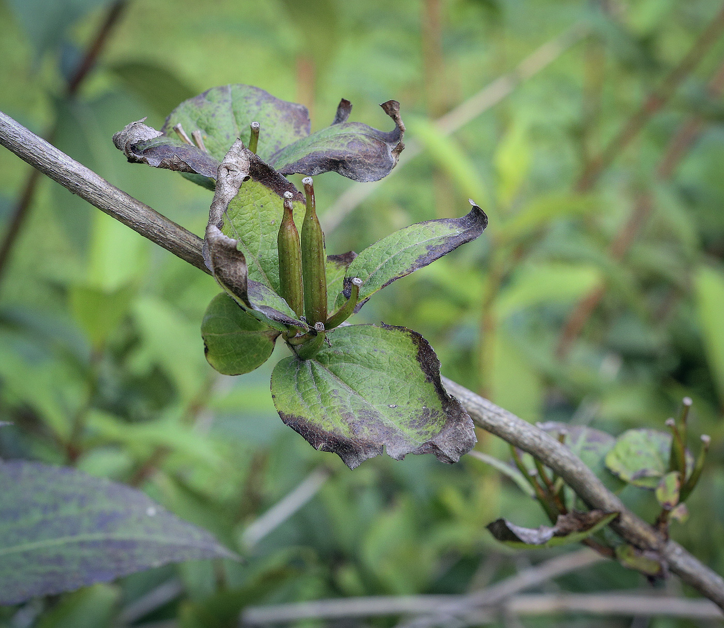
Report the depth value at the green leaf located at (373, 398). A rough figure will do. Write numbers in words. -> fourteen centimetres
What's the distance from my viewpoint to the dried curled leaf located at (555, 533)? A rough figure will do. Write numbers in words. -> sixteen centimetres
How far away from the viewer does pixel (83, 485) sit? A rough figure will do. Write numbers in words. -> nineteen centimetres
